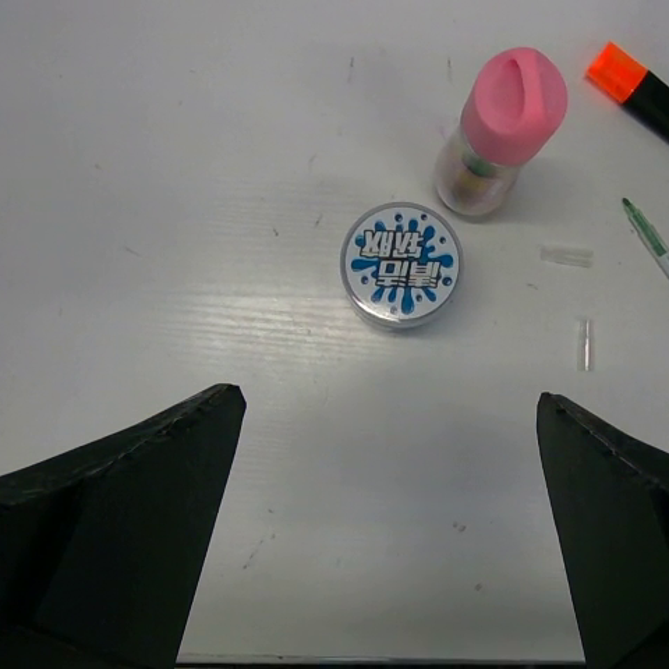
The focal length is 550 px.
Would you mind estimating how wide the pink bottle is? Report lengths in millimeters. Roughly 39 mm
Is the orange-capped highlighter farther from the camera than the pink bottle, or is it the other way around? The orange-capped highlighter
